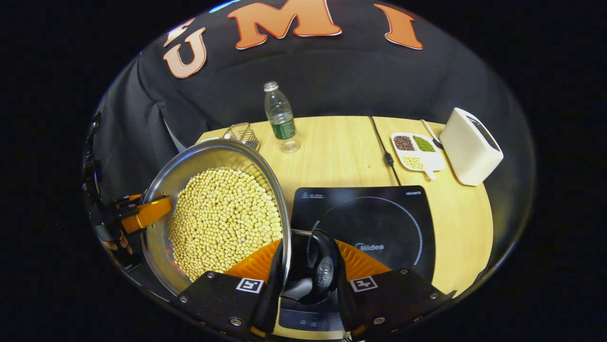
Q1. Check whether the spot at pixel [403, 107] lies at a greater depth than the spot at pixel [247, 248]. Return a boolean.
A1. true

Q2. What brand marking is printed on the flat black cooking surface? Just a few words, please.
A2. The word "Midea"

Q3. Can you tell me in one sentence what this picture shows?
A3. A fisheye view from a gripper shows a wooden table with a metal bowl of soybean-like beans, a black cooktop, a bottle, a small divided tray and a white appliance, in front of a dark cloth backdrop with orange letters.

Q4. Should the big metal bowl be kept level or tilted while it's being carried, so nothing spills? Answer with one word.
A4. Level

